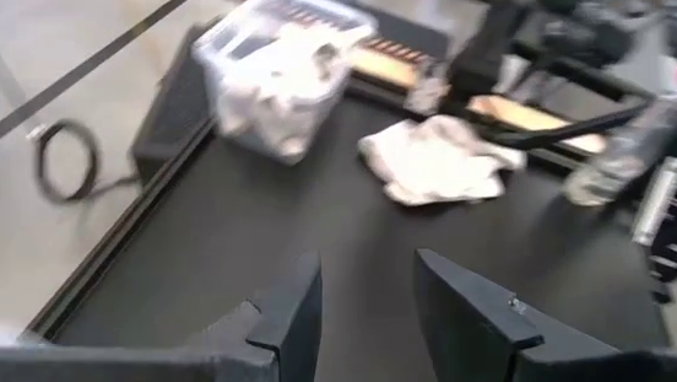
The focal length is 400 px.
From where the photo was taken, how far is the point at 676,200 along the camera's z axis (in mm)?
740

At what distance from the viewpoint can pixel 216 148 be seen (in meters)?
0.608

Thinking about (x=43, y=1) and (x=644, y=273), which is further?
(x=43, y=1)

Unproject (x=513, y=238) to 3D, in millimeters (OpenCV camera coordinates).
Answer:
(270, 74, 615)

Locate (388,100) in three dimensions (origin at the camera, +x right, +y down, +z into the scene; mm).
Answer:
(93, -170, 753)

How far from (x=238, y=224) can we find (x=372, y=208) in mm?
197

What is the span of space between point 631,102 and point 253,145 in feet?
2.809

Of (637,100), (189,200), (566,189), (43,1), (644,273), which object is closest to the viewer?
(189,200)

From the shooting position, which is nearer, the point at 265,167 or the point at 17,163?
the point at 265,167

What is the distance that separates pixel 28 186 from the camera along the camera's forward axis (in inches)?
56.56

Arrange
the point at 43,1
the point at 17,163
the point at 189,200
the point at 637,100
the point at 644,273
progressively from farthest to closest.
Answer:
1. the point at 43,1
2. the point at 17,163
3. the point at 637,100
4. the point at 644,273
5. the point at 189,200

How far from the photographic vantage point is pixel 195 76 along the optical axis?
43.13 inches

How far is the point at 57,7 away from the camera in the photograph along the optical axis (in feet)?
7.207

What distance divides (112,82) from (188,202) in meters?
1.707

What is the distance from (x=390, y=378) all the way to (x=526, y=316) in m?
0.418

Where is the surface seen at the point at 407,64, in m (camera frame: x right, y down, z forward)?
(0.148, -0.271, 0.864)

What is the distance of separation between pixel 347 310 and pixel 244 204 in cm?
20.2

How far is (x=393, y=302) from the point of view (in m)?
0.503

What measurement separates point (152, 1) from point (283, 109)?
241.7 centimetres

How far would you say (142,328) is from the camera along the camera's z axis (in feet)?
1.378

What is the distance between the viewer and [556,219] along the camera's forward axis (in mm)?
664

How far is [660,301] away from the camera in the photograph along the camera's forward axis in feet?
1.991

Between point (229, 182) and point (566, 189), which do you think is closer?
point (229, 182)
